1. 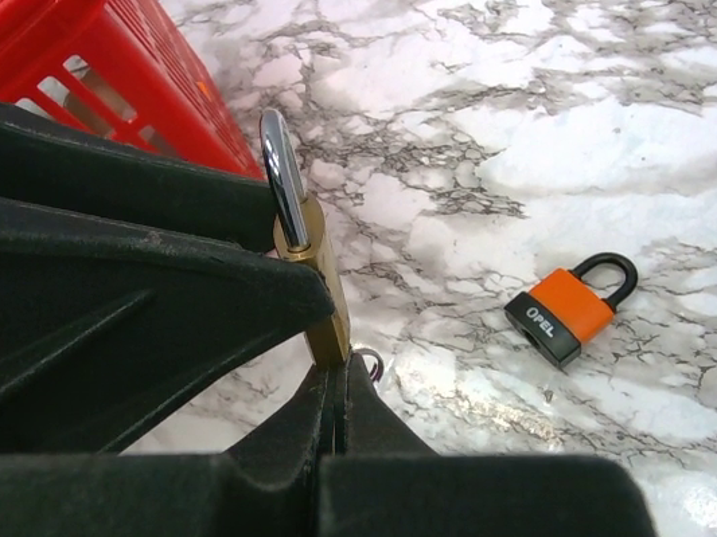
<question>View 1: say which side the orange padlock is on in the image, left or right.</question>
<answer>Right</answer>
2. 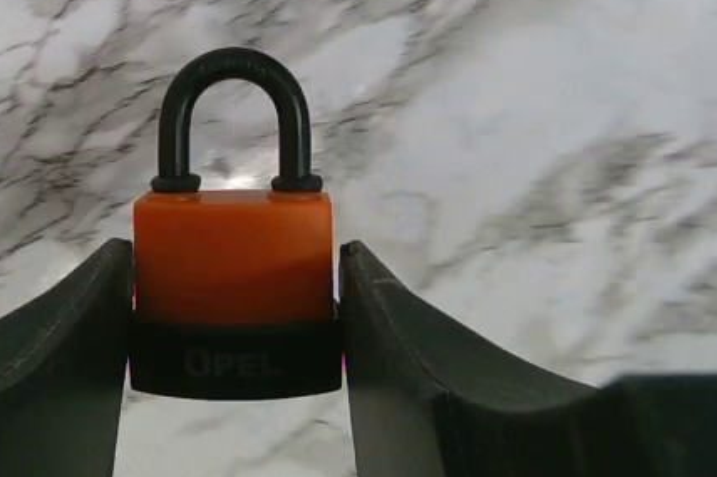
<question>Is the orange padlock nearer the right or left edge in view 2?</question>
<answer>Left</answer>
